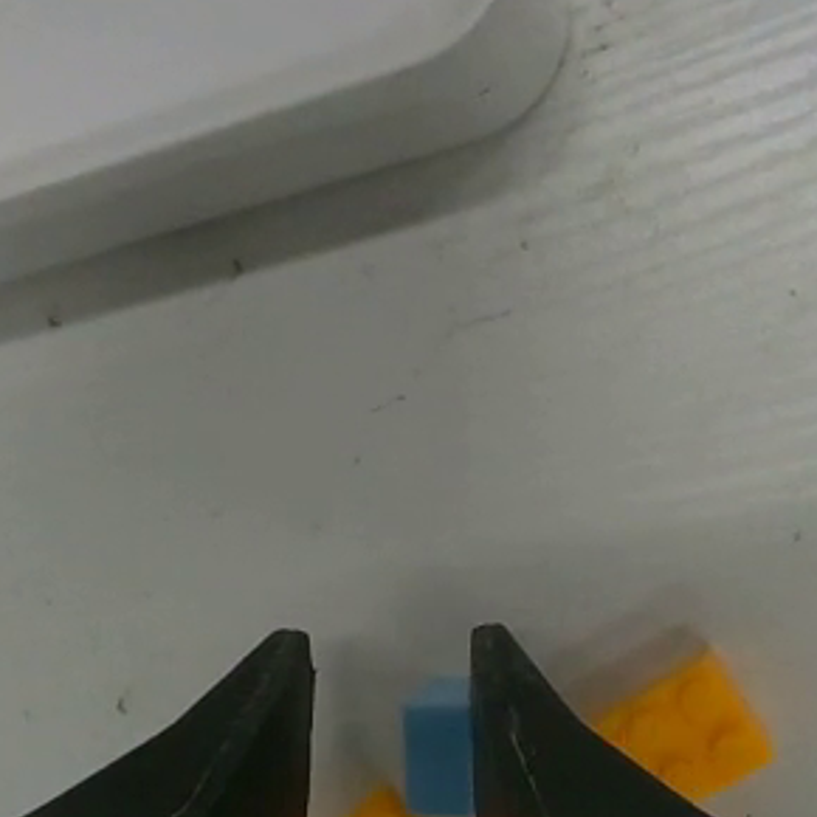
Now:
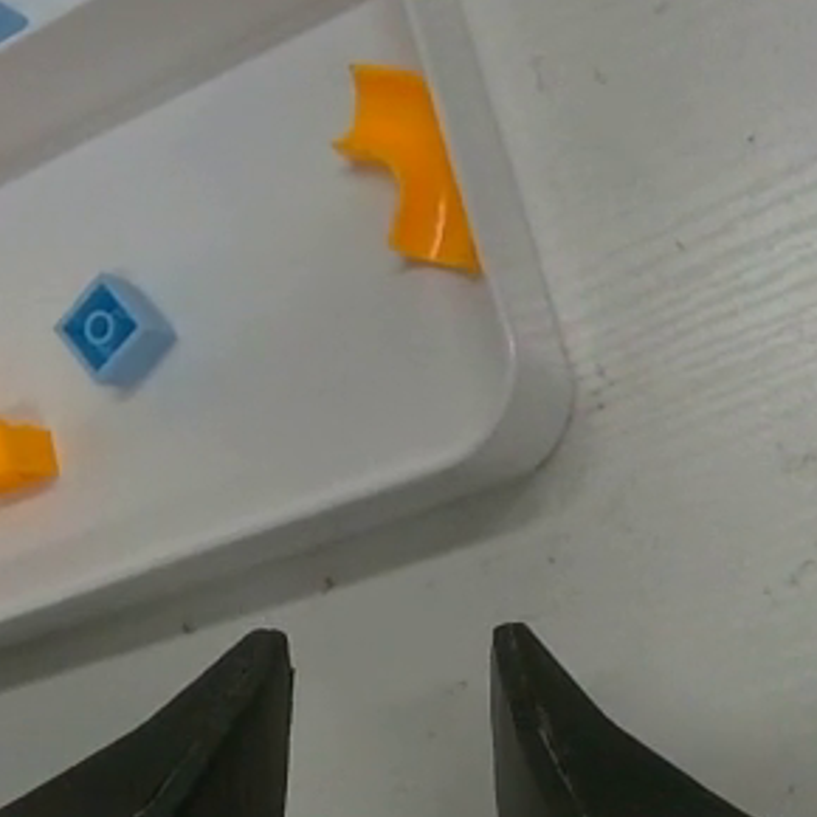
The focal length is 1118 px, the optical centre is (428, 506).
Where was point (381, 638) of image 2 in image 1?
[300, 338]
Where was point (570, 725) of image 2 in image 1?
on the gripper
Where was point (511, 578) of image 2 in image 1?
[471, 264]
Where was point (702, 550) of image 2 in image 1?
[718, 238]
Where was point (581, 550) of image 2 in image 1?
[563, 233]
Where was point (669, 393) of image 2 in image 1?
[694, 30]
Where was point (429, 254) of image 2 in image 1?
out of view
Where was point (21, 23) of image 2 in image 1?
out of view
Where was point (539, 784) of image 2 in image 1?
on the gripper
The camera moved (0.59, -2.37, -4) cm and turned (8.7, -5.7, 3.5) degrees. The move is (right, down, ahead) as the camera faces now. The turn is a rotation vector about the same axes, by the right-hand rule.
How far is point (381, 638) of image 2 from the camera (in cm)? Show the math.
Same point in image 1: (300, 338)
Lens distortion: small
Without the rotation = (300, 338) rotated by (-8.7, 5.7, -3.5) degrees = (408, 514)
Disparity in y = 514 − 638 = -124 px
Pixels from centre = 514 − 506 = 8 px
Depth = (focal length × move down − pixels from centre × move ahead) ÷ disparity = (1118 × (-2.37) − 8 × (-4)) ÷ (-124) = (-2649.66 − (-32)) ÷ (-124) = -2617.66 ÷ (-124) = 21.1 cm
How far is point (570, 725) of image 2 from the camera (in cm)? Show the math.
Same point in image 1: it moves with the camera, so can't triangulate
Depth ≈ 10.5 cm
